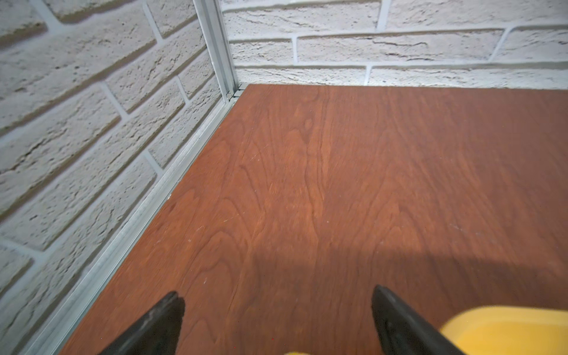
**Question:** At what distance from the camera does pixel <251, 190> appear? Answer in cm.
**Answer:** 24.1 cm.

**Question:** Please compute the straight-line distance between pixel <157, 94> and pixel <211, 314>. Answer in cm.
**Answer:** 28.1 cm.

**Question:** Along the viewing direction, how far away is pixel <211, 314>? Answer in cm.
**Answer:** 16.1 cm.

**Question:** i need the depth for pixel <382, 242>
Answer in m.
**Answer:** 0.182 m.

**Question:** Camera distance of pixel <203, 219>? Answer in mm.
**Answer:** 224 mm.

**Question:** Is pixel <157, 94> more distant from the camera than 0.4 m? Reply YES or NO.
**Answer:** NO.

